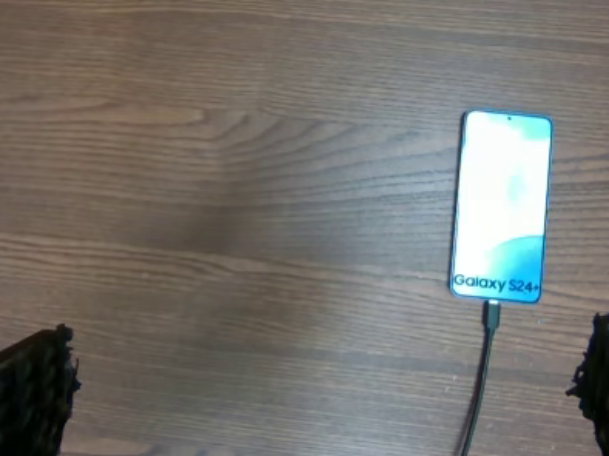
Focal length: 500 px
Prompt: Should the TCP slide left or right to align with the phone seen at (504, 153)?
Response: right

Prompt: What's the along-axis gap between the gripper tips and the phone in cm?
Response: 31.9

